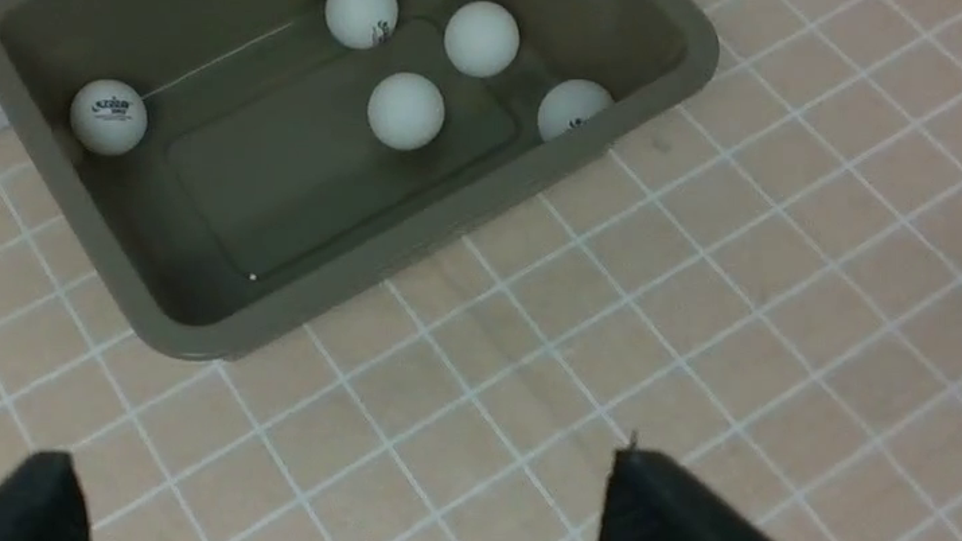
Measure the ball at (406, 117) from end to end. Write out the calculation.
True size ≈ 4.0 cm
Opposite edges: (406, 73), (406, 150)
Size in pixels = 150 − 73 = 77 px
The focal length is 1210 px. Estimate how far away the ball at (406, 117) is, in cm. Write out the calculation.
Distance from the camera = focal length × true size ÷ size in pixels = 1210 × 4.0 ÷ 77 = 62.9 cm
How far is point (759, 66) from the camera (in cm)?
67.1
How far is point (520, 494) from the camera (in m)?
0.559
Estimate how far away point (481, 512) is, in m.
0.556
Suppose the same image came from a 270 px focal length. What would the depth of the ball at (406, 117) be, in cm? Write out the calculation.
Distance from the camera = focal length × true size ÷ size in pixels = 270 × 4.0 ÷ 77 = 14.0 cm
